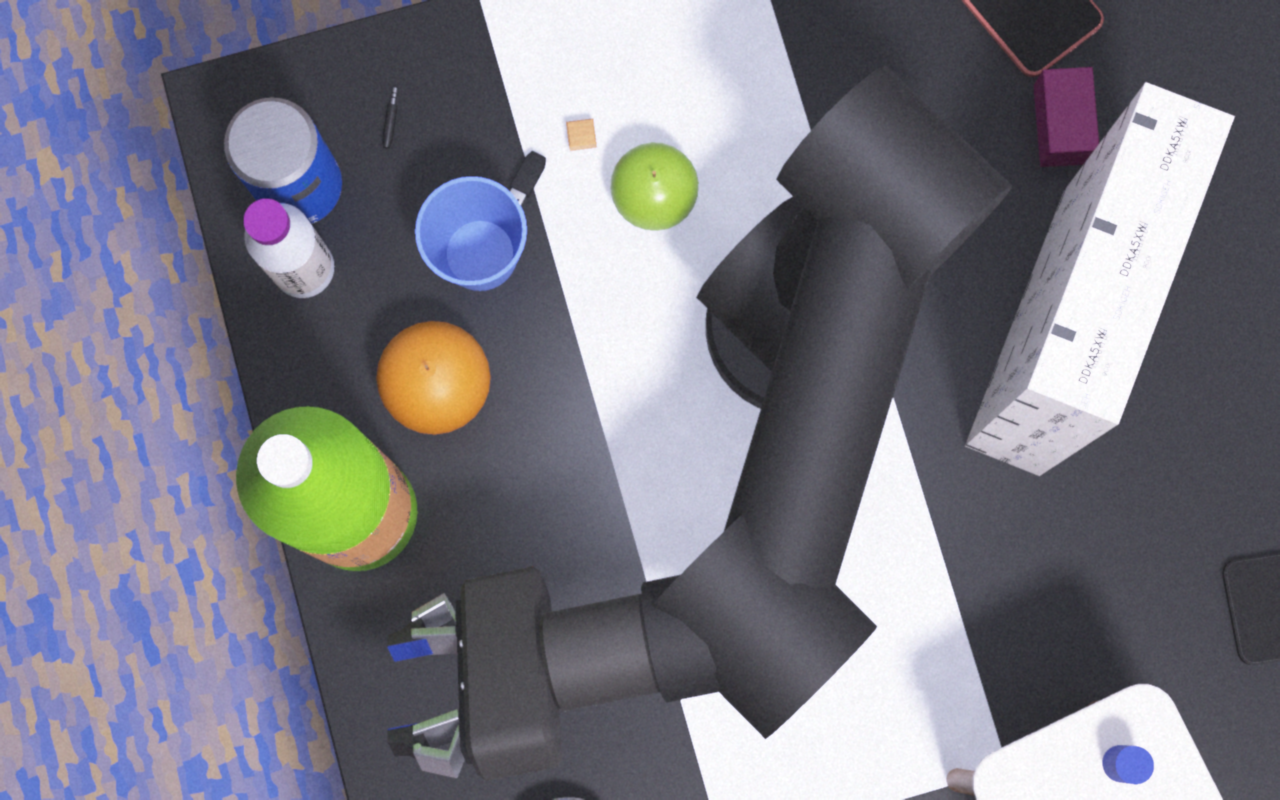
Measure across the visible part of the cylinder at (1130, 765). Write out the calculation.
Physical size ≈ 3.3 cm
Endpoints: (1102, 765), (1154, 765)
Apparent size = 1154 - 1102 = 52 px
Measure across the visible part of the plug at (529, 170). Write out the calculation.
Physical size ≈ 3.7 cm
Endpoints: (516, 197), (539, 154)
Apparent size = √((539 - 516)² + (197 - 154)²) = 49 px
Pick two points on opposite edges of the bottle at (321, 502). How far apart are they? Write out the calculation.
Physical size ≈ 8.4 cm
Endpoints: (298, 549), (357, 430)
Apparent size = √((357 - 298)² + (549 - 430)²) = 133 px
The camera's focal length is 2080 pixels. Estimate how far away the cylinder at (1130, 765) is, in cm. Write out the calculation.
Depth = focal length × physical size / apparent size = 2080 × 3.3 / 52 = 132.0 cm
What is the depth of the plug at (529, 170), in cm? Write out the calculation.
Depth = focal length × physical size / apparent size = 2080 × 3.7 / 49 = 157.1 cm
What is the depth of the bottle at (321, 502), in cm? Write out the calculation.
Depth = focal length × physical size / apparent size = 2080 × 8.4 / 133 = 131.4 cm
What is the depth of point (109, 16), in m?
2.277
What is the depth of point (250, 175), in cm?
146.5
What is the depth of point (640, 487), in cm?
155.0
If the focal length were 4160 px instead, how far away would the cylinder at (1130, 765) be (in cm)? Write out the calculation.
Depth = focal length × physical size / apparent size = 4160 × 3.3 / 52 = 264.0 cm
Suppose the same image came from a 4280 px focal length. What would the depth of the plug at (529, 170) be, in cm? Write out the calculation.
Depth = focal length × physical size / apparent size = 4280 × 3.7 / 49 = 323.2 cm
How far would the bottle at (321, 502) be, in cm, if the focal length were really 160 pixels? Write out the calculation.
Depth = focal length × physical size / apparent size = 160 × 8.4 / 133 = 10.1 cm
